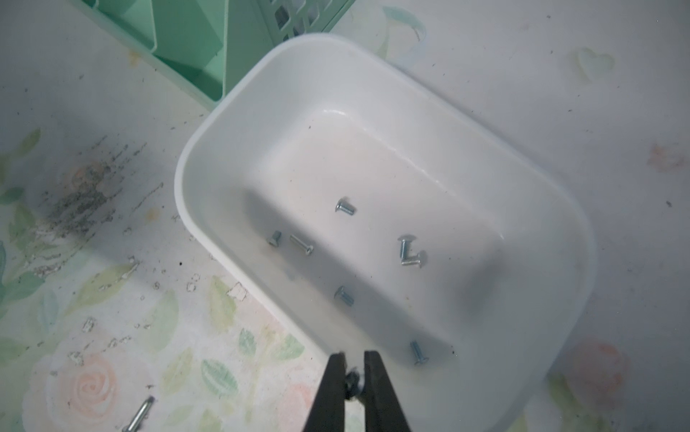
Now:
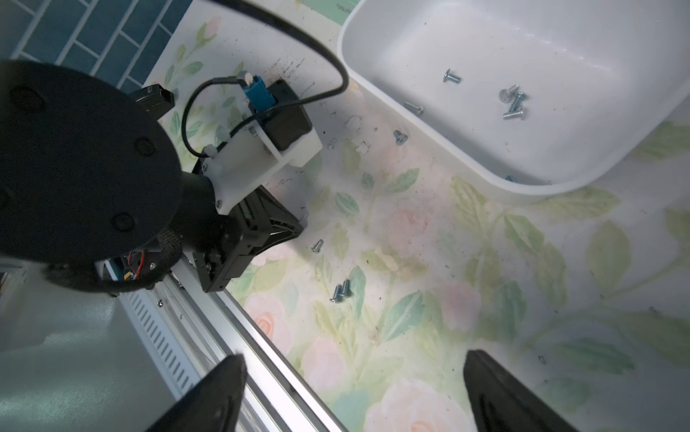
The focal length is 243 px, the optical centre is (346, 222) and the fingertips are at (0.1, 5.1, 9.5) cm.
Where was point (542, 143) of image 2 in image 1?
[440, 299]
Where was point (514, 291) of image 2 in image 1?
out of view
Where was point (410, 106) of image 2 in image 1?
[297, 241]
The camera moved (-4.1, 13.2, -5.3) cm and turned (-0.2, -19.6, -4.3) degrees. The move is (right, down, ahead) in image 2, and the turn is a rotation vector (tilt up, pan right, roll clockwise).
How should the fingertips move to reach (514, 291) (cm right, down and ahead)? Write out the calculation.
In image 1: out of view, so can't triangulate
Depth ≈ 20.4 cm
Right of the camera ≈ 14.1 cm
Down from the camera ≈ 5.4 cm
From the fingertips = (right, down, depth) - fingertips = (14.1, 5.4, 20.4) - (0.1, 5.1, 9.5) = (14.0, 0.3, 10.9) cm
Between the fingers? no
